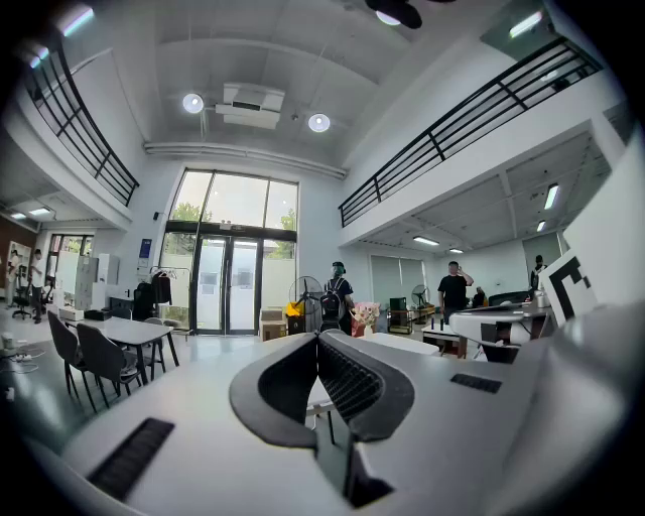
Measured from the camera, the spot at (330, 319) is 1.98 m away.
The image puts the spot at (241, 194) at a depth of 3.91 m.
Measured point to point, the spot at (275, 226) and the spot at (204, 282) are 2.38 m apart.
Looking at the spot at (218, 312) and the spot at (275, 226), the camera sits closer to the spot at (218, 312).
